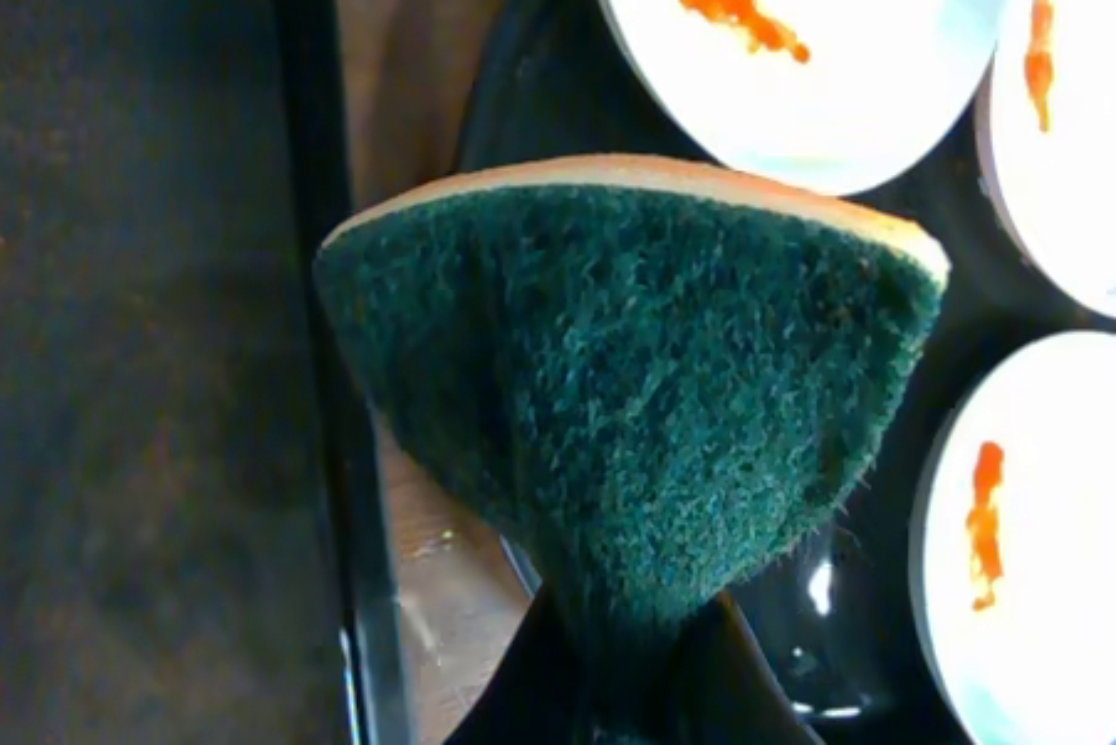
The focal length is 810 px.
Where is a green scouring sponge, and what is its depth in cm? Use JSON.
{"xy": [629, 325], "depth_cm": 6.9}
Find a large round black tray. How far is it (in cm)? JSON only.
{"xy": [558, 102], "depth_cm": 23.6}
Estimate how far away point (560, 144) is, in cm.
23.9
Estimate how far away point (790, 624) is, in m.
0.286
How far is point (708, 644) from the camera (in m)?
0.072
